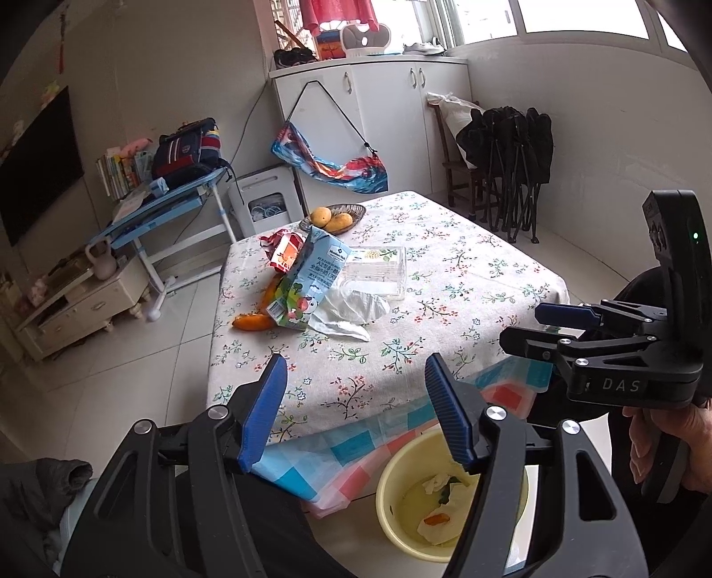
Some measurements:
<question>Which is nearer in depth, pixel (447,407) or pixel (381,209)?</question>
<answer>Pixel (447,407).</answer>
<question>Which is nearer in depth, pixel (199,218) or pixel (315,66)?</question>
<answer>Pixel (315,66).</answer>
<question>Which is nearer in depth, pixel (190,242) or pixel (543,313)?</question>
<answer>Pixel (543,313).</answer>
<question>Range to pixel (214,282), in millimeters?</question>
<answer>1445mm.</answer>
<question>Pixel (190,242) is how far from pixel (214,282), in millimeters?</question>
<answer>280mm.</answer>
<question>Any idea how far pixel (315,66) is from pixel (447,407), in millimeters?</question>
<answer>1547mm.</answer>
